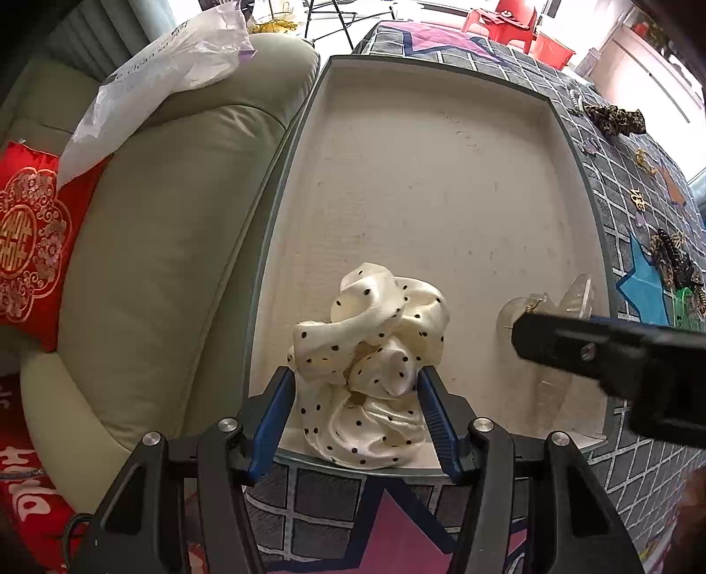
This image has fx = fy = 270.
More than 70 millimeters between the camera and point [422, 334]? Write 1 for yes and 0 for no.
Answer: 1
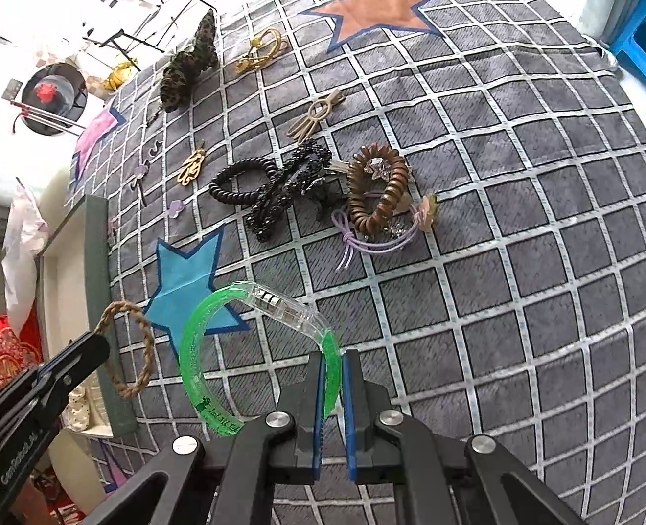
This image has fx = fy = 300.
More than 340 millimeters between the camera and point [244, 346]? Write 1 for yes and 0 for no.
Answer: 0
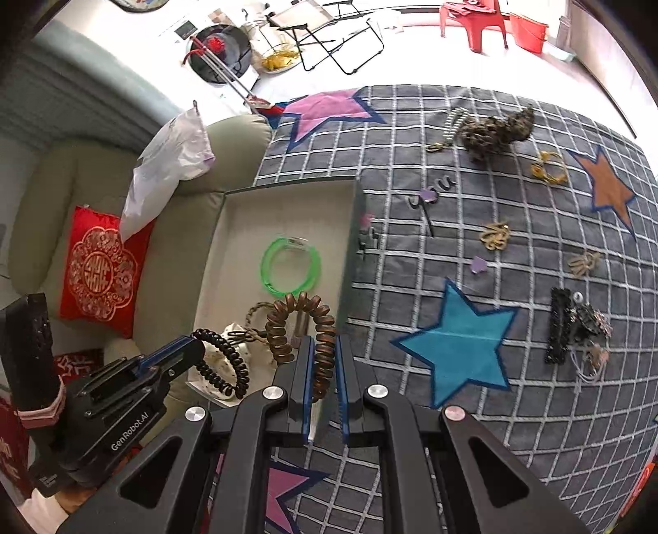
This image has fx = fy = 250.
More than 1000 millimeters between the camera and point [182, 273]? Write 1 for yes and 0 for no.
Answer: 0
